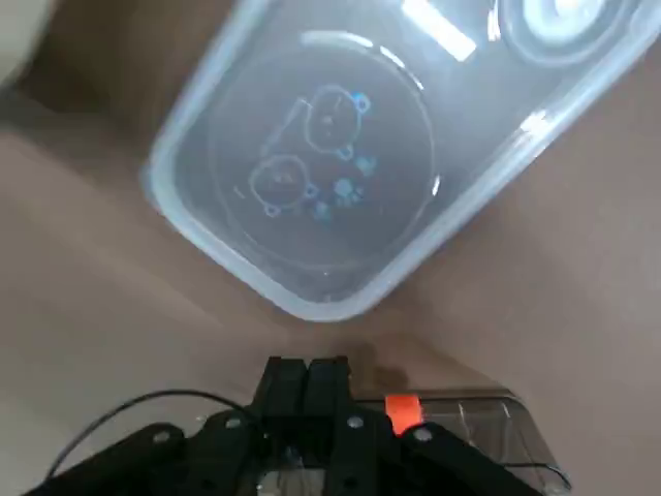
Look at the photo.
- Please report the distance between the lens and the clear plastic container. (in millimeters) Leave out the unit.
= 158
